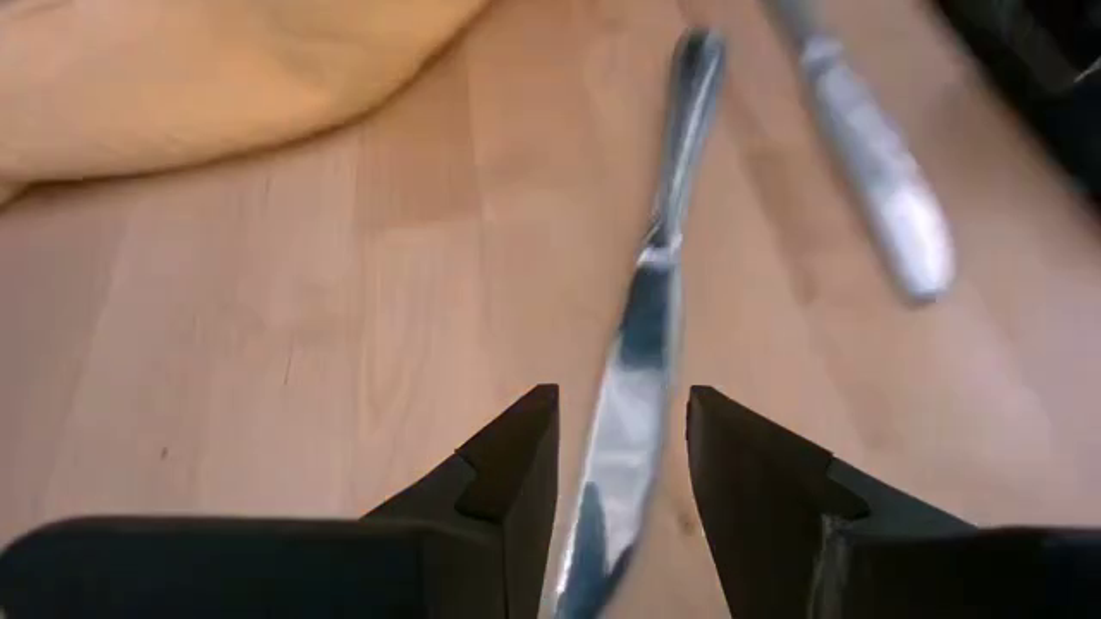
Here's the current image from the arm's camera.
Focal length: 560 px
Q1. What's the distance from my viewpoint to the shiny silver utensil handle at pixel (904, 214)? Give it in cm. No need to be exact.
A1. 18 cm

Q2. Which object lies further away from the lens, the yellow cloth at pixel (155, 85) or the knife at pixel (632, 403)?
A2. The yellow cloth

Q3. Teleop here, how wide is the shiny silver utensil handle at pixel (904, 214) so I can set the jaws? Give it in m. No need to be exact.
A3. 0.02 m

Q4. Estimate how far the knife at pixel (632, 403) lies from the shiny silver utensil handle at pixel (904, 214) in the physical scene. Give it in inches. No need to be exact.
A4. 4 in

